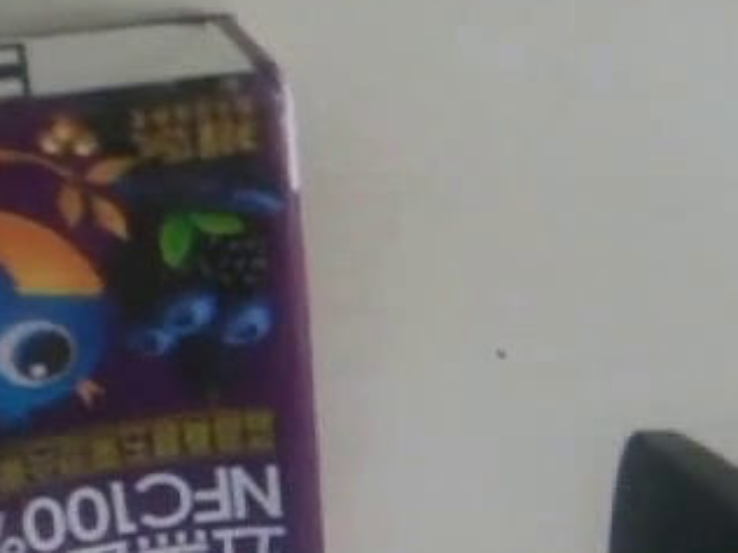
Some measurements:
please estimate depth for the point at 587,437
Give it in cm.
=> 18.4cm
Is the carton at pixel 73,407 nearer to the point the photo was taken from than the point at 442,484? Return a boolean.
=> true
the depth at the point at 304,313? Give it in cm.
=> 12.8cm
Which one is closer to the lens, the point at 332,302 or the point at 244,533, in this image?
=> the point at 244,533
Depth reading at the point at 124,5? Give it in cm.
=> 14.5cm
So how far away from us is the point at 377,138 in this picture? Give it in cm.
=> 15.9cm
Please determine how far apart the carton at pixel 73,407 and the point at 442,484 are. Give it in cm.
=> 7.4cm
